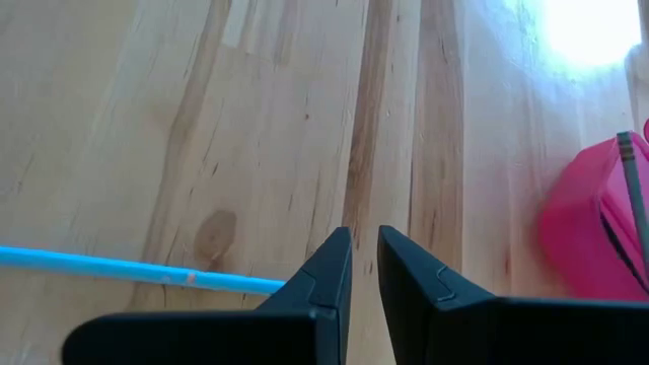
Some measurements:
In its own frame, the gripper should go toward the blue pencil at column 133, row 269 by 0.10 metres left and 0.03 metres down.
